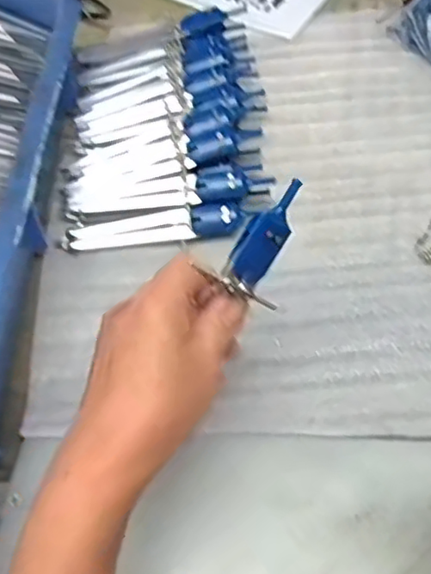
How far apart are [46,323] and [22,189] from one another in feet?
0.309

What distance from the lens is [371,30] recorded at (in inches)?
22.80

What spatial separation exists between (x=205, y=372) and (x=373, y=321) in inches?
6.73

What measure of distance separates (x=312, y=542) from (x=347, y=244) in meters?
0.204

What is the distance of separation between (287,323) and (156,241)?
113 mm

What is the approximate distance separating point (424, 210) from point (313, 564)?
0.264 m

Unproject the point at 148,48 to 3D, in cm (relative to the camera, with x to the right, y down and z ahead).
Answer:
(-5.8, -20.6, 52.8)

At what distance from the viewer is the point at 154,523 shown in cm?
34.4

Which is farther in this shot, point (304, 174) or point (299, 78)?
point (299, 78)

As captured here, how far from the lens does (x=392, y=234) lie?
17.67 inches

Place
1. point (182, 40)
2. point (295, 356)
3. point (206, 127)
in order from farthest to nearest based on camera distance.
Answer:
1. point (182, 40)
2. point (206, 127)
3. point (295, 356)

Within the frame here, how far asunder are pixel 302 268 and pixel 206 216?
3.07 inches

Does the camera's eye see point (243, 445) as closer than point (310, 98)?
Yes

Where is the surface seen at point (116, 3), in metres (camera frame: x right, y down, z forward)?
(-0.099, -0.285, 0.612)

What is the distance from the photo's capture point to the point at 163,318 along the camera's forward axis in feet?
0.924

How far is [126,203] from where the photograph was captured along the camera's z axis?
1.490 feet

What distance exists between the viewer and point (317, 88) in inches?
21.10

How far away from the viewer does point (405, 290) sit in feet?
1.391

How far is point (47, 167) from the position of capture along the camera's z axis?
0.495 metres

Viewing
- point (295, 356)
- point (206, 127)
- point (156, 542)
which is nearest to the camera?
point (156, 542)

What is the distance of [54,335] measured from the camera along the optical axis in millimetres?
414

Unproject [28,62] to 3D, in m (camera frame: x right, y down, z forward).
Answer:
(-0.147, -0.178, 0.487)

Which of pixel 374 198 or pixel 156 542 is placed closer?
pixel 156 542
